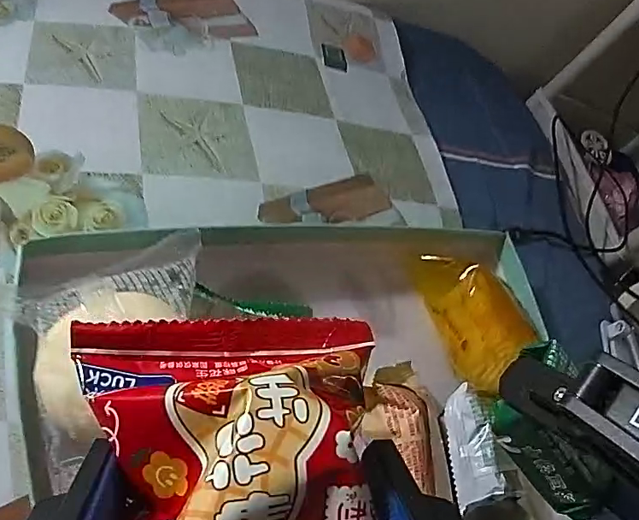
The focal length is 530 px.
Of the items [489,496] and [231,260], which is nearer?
[489,496]

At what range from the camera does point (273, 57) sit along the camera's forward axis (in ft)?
1.15

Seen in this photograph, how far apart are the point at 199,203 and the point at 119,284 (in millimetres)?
98

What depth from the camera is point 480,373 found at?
0.25 meters

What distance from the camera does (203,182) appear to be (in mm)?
272

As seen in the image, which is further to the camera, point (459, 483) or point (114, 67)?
point (114, 67)

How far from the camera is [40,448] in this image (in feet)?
0.51

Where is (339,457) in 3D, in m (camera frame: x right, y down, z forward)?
(0.005, 0.039, 0.099)

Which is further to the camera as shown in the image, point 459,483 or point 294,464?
point 459,483

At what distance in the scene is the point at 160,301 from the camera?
173mm

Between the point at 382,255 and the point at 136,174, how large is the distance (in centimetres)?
14.2

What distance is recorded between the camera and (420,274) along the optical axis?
311 millimetres

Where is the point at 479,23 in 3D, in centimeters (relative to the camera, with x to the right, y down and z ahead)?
(17.7, -25.3, 50.4)

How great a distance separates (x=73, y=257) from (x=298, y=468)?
15.0 centimetres

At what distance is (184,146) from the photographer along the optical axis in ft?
0.91

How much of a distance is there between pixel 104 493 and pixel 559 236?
16.92 inches

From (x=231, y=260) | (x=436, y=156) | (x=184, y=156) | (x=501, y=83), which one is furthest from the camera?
(x=501, y=83)

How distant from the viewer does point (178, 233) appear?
0.22m

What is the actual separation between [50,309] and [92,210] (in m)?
0.08

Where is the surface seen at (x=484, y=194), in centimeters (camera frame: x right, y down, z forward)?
(13.1, -5.3, 39.7)

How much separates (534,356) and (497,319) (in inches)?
2.73

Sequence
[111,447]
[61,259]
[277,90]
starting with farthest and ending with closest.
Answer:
1. [277,90]
2. [61,259]
3. [111,447]

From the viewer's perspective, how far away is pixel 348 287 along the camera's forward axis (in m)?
0.28
